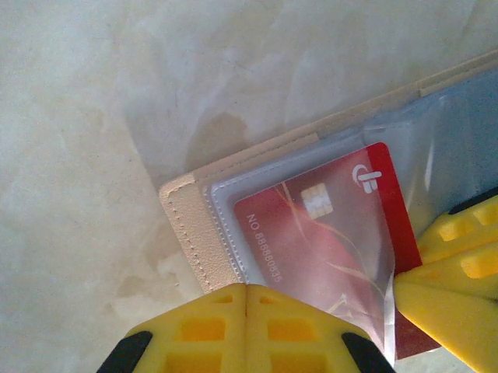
Assuming grippers parked at each side edge of the image and the closer one picks things up, will the left gripper pick up the red credit card seen at <327, 234>?
No
From which side should air be blown at the red credit card seen at <327, 234> to move it toward the photo's middle, right or left?
Right
